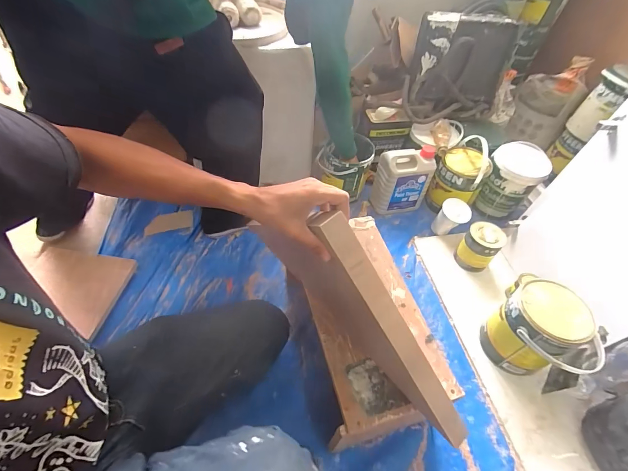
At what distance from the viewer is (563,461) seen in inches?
27.68

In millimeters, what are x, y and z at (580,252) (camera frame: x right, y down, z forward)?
(713, 44, 856)

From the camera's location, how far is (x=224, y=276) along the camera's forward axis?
3.141 feet

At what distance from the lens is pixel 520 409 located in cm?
77.1

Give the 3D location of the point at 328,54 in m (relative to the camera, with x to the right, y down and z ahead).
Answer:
(0.038, -0.468, 0.829)

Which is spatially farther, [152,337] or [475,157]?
[475,157]

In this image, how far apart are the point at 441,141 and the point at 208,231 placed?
83.5 centimetres

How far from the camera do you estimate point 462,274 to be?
3.331 feet

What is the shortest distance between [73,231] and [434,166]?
3.930ft

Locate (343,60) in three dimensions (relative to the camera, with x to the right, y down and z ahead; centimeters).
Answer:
(7.5, -45.2, 82.5)

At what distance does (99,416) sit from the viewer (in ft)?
1.127

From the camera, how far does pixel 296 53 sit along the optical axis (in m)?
0.903

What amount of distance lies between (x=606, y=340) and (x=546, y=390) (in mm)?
183

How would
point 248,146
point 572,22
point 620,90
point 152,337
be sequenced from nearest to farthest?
point 152,337 < point 248,146 < point 620,90 < point 572,22

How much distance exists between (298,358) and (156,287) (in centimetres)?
45.2

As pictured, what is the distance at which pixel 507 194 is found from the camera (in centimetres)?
109.2

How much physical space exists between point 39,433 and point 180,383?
24.7 centimetres

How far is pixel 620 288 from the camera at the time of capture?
75.0 centimetres

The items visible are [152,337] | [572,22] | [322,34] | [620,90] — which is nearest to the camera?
[152,337]

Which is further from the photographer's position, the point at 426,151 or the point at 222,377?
the point at 426,151

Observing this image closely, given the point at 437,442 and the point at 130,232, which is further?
the point at 130,232

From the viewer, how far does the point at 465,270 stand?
1024 mm

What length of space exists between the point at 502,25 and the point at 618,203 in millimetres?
664
